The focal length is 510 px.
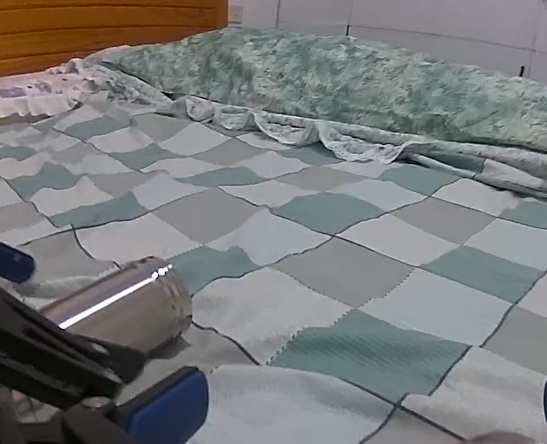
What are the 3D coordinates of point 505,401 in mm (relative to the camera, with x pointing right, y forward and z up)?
(146, 293, -116)

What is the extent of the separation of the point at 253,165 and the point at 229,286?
40.0cm

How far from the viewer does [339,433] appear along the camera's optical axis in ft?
0.909

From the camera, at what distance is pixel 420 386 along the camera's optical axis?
313mm

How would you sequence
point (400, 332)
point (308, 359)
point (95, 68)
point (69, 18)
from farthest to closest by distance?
point (69, 18) → point (95, 68) → point (400, 332) → point (308, 359)

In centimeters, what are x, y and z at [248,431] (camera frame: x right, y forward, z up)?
(-1.8, 27.8, -11.9)

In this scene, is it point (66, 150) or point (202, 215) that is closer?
point (202, 215)

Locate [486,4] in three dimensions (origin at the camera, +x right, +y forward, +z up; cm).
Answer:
(81.5, 181.9, 89.5)

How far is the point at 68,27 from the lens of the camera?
1592 millimetres

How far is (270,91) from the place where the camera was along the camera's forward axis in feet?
3.722

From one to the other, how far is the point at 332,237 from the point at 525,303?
210 mm

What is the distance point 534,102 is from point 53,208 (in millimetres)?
777

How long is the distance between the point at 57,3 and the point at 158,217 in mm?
1344

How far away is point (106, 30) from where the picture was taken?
1715 millimetres

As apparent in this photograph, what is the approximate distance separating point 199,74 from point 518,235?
95.4cm

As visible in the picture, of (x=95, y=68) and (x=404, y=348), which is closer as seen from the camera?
(x=404, y=348)

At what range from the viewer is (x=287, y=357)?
343 millimetres

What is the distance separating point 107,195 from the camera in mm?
665

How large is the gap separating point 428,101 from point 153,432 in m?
0.893

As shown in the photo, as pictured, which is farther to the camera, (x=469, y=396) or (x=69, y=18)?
(x=69, y=18)

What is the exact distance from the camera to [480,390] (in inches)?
12.02

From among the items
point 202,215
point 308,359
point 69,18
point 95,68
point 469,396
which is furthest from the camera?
point 69,18

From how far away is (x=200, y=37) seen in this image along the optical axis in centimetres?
146.5
